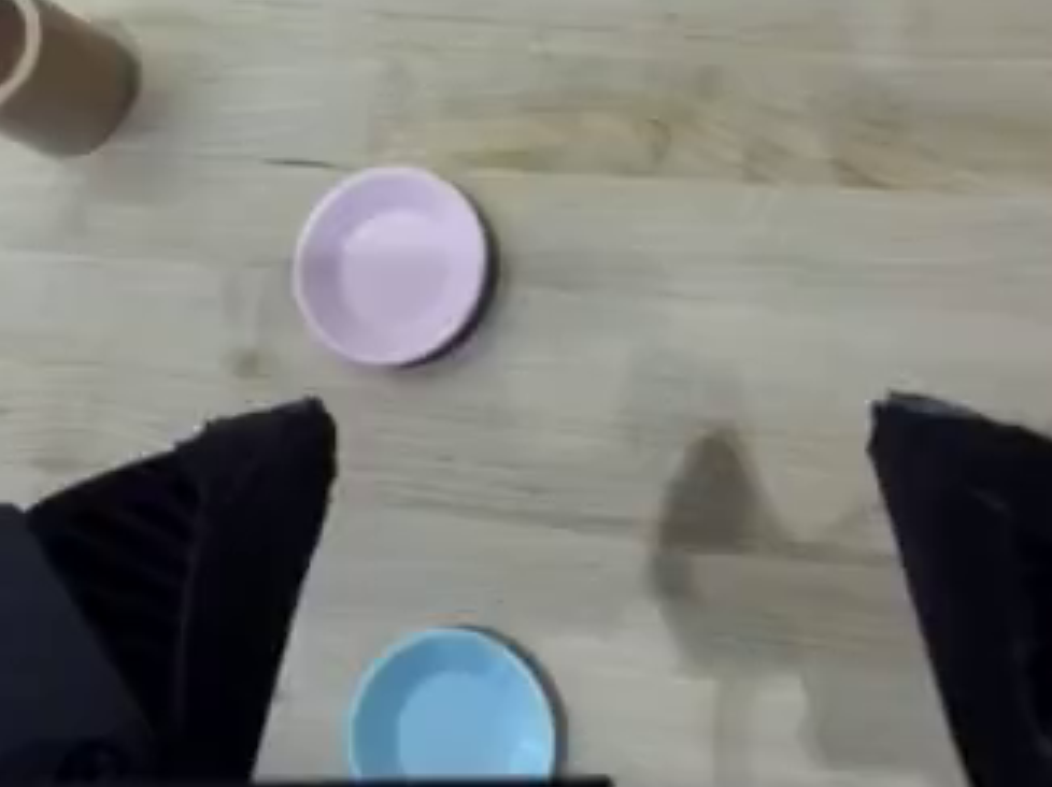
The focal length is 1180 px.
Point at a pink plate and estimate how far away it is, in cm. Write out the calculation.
Pixel: (392, 253)
Opposite edges: (392, 169), (392, 362)
Apparent span = 362 - 169 = 193 px
Physical span ~ 7.7 cm
Depth = focal length * physical span / apparent span = 1180 * 7.7 / 193 = 47.1 cm
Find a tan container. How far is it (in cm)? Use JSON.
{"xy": [33, 72], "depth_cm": 45.6}
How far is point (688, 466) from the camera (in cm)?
43.6
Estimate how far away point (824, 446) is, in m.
0.426
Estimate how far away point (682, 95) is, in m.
0.456
